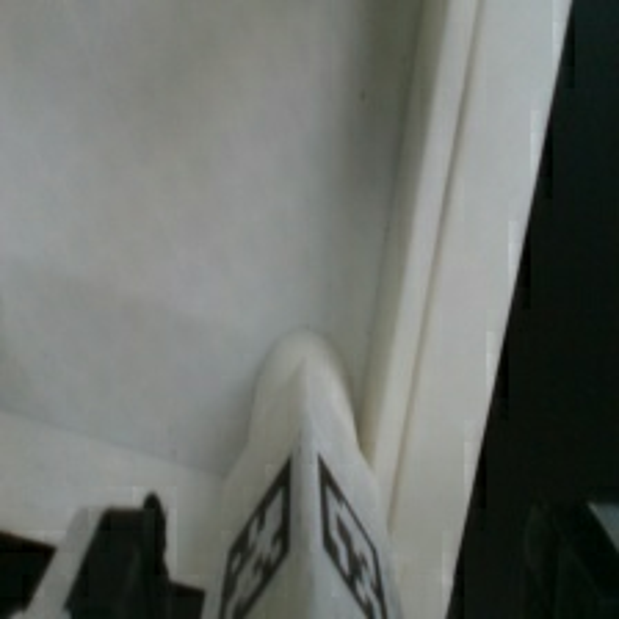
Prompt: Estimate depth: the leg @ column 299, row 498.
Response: 8.5 centimetres

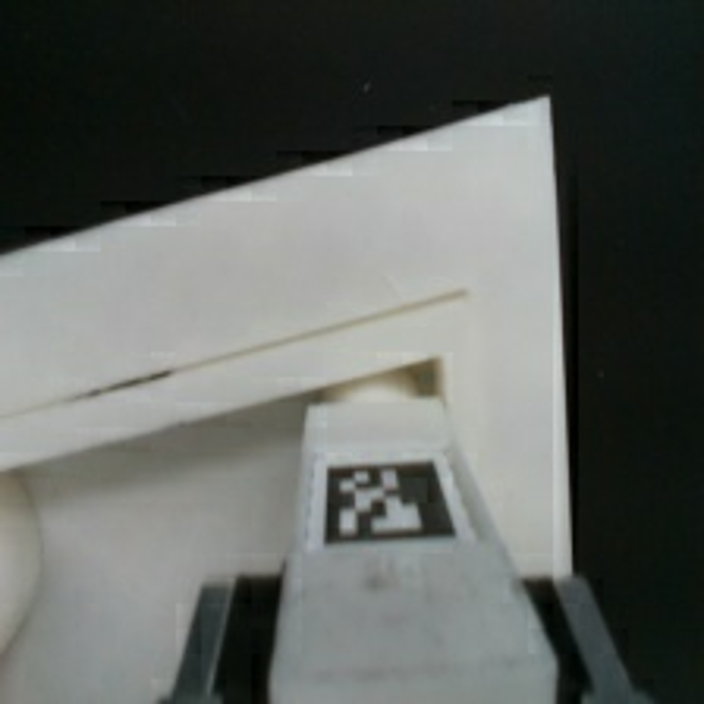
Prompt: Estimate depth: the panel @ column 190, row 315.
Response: 11.3 centimetres

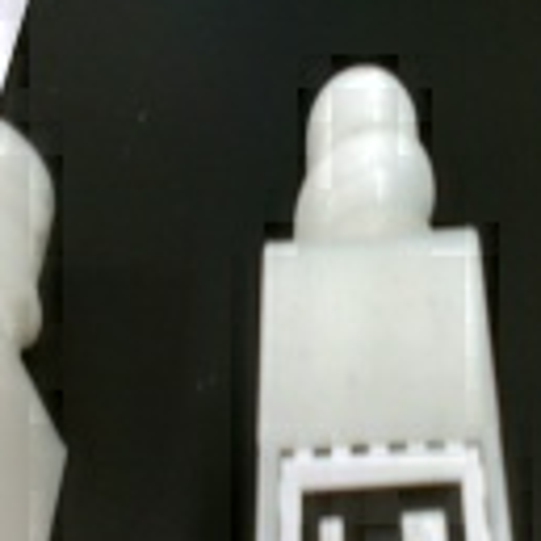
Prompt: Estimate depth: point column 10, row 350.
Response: 11.4 centimetres

